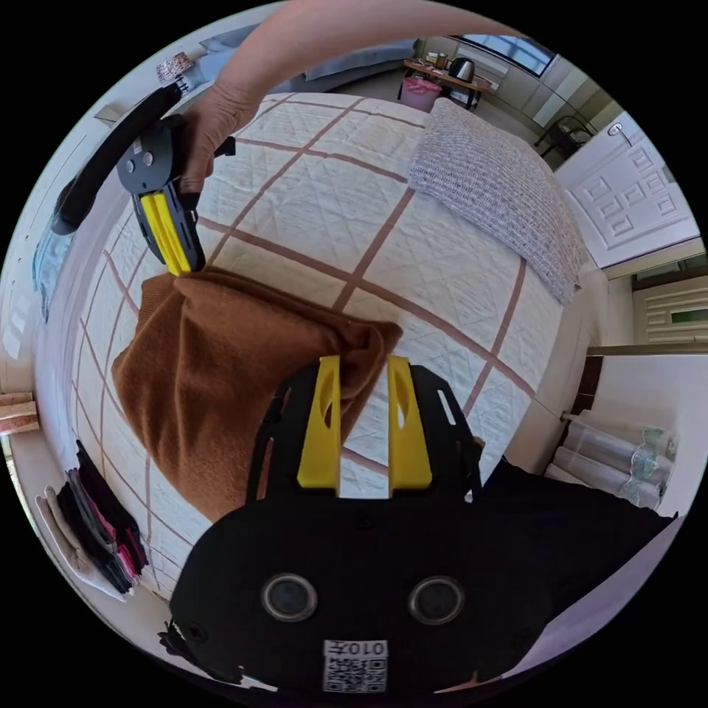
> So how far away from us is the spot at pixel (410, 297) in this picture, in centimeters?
~25.0 cm
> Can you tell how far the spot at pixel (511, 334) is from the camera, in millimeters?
~254 mm
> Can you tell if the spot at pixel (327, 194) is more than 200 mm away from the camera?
Yes
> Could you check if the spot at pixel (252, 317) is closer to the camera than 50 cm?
Yes
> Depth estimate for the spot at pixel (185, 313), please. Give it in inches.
~9.1 in
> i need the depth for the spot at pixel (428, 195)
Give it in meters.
~0.241 m
